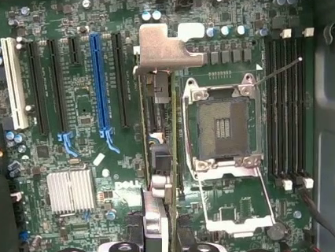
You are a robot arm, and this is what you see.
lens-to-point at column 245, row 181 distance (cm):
32.4
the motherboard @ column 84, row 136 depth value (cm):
30.3
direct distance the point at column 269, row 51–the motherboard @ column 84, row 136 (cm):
19.6
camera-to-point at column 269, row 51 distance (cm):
30.3
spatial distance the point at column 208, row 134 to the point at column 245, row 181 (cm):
6.3
